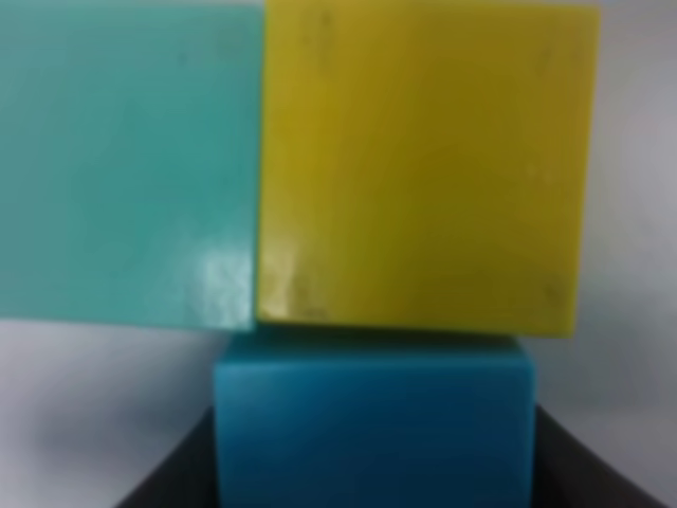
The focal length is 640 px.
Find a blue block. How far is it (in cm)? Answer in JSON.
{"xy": [370, 424], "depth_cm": 8.1}
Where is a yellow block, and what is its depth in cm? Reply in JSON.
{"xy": [423, 159], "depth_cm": 7.2}
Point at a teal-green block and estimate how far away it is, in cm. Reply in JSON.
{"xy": [128, 159], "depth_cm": 7.5}
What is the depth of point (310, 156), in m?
0.07
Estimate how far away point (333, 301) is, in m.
0.07
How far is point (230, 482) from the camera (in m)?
0.08
